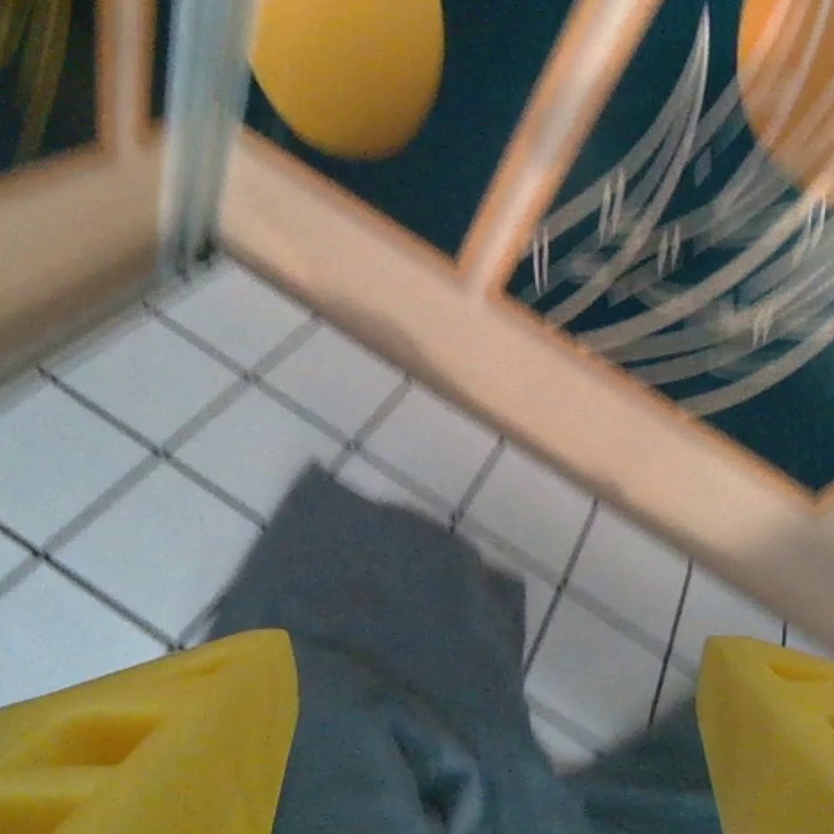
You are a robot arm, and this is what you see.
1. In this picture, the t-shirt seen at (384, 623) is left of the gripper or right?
From what I can see, left.
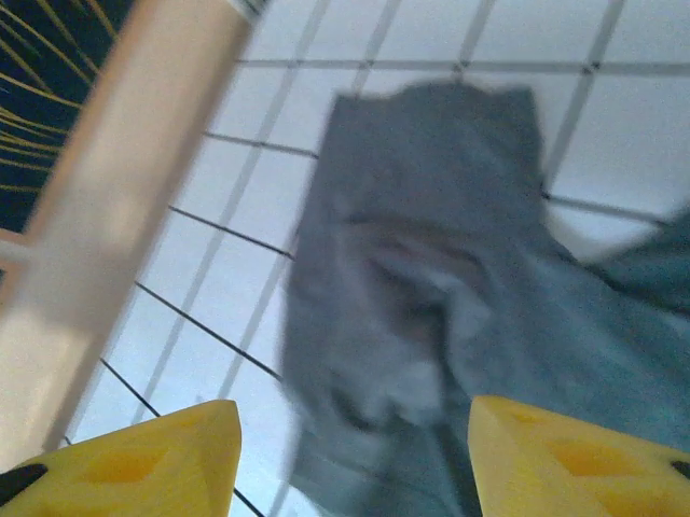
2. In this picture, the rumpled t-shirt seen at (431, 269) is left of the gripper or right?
From what I can see, right.
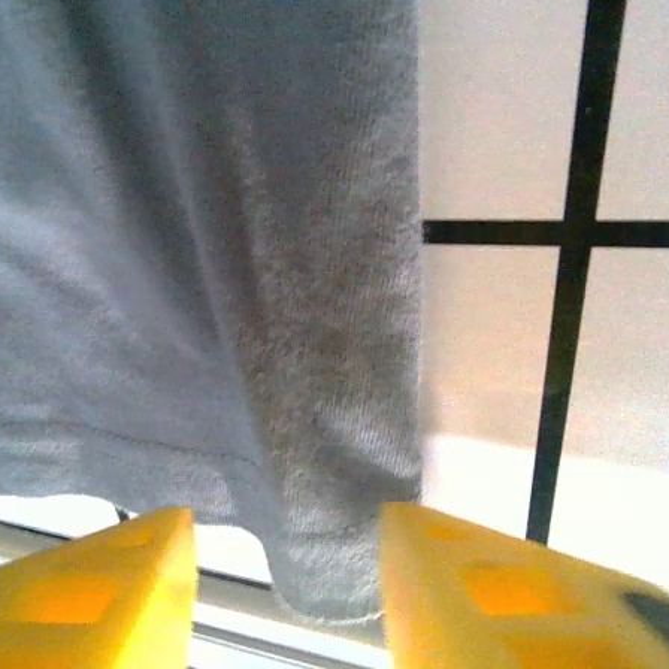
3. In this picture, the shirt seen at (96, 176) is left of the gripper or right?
From what I can see, left.
